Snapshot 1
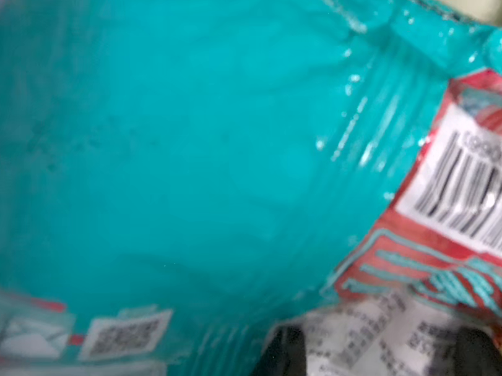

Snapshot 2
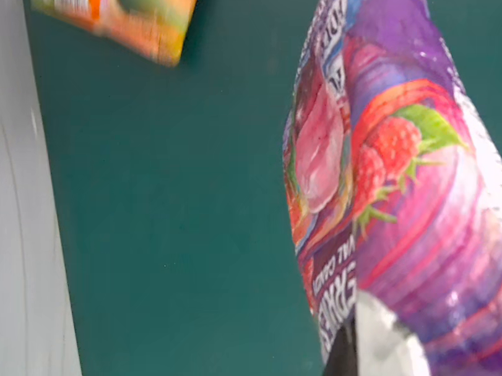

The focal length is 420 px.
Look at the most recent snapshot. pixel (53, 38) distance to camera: 383 mm.
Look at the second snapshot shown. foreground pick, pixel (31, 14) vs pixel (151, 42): Pixel (151, 42).
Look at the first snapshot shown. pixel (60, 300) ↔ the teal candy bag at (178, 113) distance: 34 mm.
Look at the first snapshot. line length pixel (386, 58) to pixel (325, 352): 63 mm.
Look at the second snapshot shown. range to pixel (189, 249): 333 mm.
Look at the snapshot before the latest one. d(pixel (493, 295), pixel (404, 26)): 51 mm.
